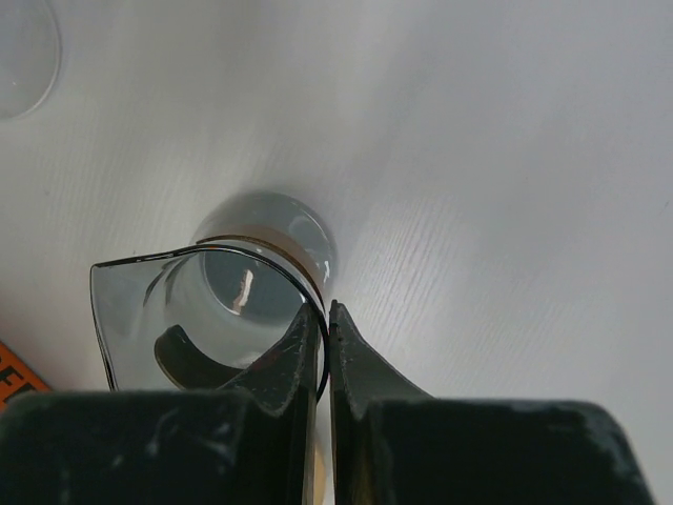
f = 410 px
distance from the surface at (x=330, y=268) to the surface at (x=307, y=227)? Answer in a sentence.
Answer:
That's roughly 30 mm.
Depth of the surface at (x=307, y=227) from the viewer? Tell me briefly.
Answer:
251 mm or so.
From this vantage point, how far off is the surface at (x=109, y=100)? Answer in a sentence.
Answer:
The surface at (x=109, y=100) sits about 231 mm away.
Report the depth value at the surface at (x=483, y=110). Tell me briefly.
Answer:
Depth: 236 mm.
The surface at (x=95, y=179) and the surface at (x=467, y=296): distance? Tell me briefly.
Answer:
Straight line: 239 mm.
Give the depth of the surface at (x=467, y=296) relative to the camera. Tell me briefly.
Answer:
264 mm from the camera.
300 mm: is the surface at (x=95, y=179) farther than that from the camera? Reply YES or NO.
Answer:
NO
